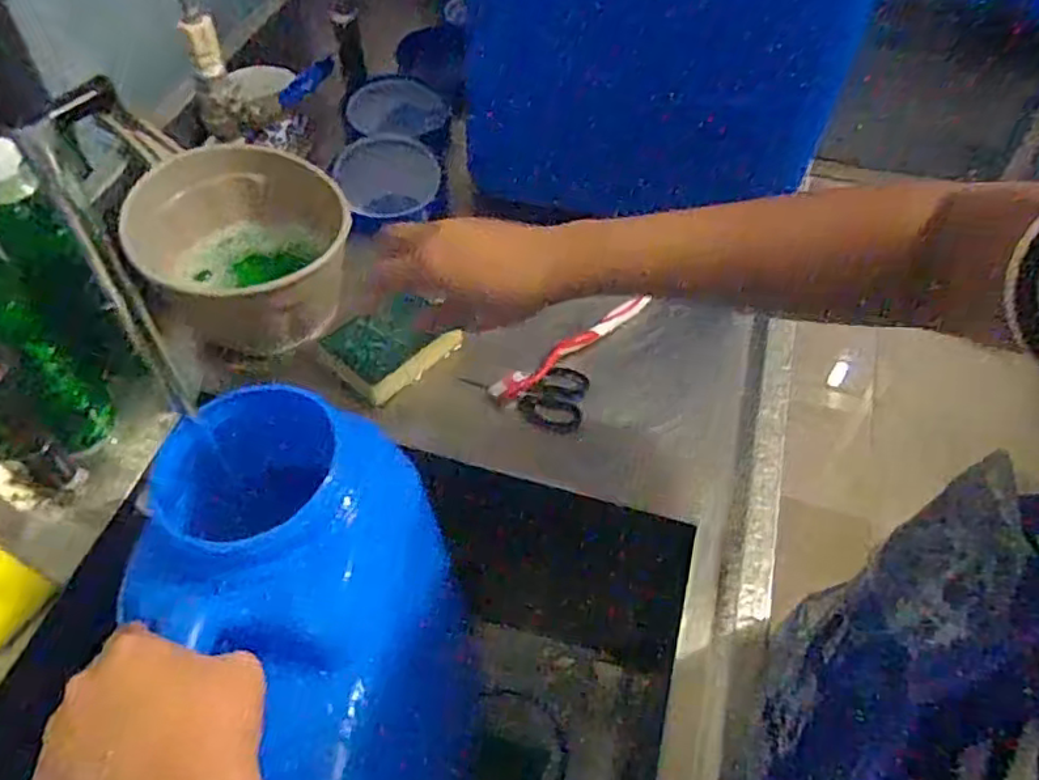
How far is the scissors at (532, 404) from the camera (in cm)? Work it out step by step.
Edge pixels: (458, 378), (582, 414)
Actual span parallel to the image plane ≈ 11.0 cm
Apparent span = √((582 − 458)² + (414 − 378)²) = 129 px
Focal length ≈ 750 px
Distance from the camera = focal length × actual span ÷ apparent span = 750 × 11.0 ÷ 129 = 64.0 cm
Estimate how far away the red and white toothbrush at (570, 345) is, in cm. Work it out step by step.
Edge pixels: (495, 397), (651, 298)
Actual span parallel to the image plane ≈ 16.3 cm
Apparent span = √((651 − 495)² + (397 − 298)²) = 185 px
Distance from the camera = focal length × actual span ÷ apparent span = 750 × 16.3 ÷ 185 = 66.1 cm
